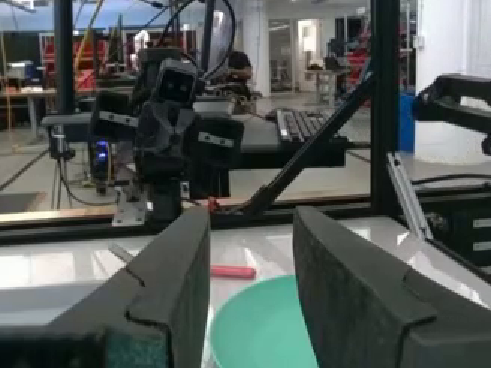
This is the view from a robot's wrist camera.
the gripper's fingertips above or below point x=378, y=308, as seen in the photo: Above.
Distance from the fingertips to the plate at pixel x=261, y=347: 31.1 centimetres.
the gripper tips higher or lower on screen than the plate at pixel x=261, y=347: Higher.
